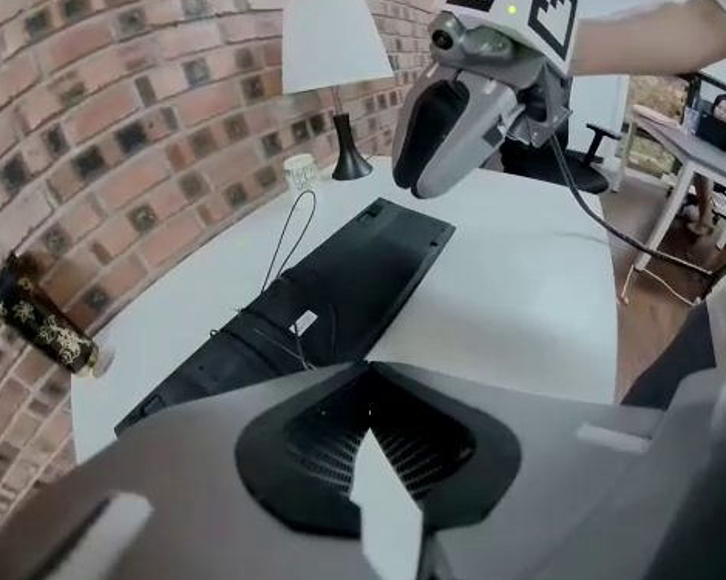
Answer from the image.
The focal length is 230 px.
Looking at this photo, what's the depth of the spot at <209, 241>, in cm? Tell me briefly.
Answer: Roughly 41.2 cm from the viewpoint.
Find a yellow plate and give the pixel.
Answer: The camera can't see the yellow plate from here.
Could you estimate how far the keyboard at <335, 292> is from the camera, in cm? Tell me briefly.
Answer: It's about 24.1 cm away.
